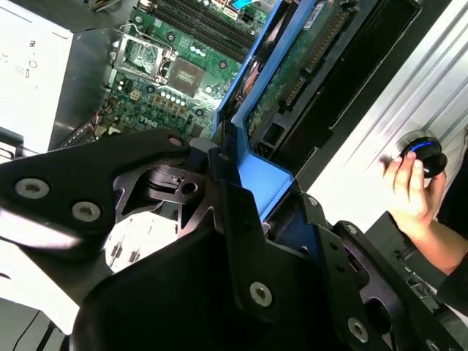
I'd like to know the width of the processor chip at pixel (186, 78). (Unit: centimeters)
4.0
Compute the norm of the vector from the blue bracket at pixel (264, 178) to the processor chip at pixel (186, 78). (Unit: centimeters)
30.8
